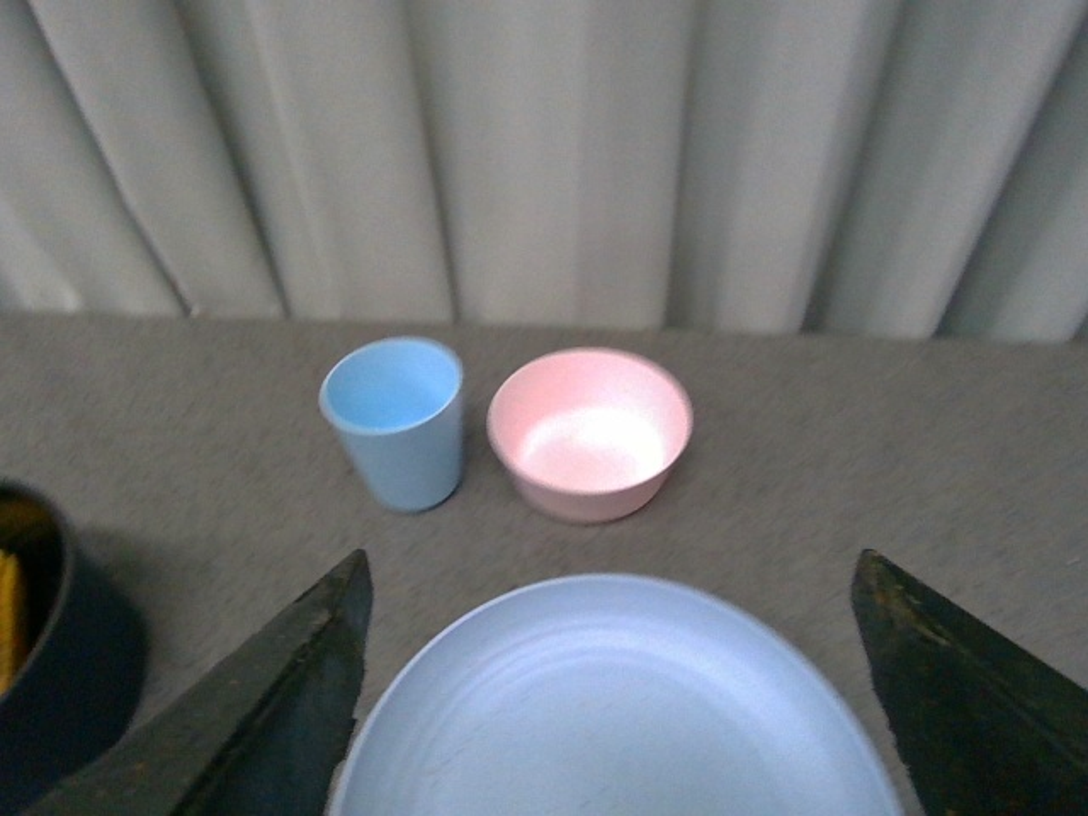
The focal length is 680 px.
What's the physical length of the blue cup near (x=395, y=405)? My estimate is 10.1 cm.
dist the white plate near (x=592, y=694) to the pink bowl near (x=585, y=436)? It's about 18.1 cm.
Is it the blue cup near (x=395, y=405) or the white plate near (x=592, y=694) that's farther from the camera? That would be the blue cup.
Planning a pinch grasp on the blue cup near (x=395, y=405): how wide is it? The blue cup near (x=395, y=405): about 6.9 cm.
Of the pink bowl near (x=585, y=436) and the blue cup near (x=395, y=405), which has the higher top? The blue cup is taller.
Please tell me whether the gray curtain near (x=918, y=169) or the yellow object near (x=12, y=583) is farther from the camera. Probably the gray curtain.
